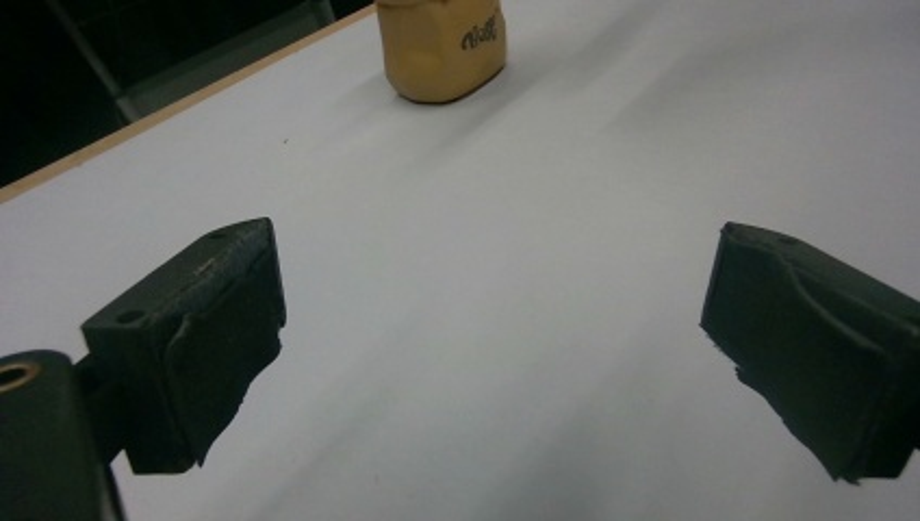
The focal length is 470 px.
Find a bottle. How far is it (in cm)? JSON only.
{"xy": [445, 40], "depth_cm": 27.4}
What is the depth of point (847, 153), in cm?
20.1
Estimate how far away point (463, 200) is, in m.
0.23
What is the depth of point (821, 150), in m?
0.21
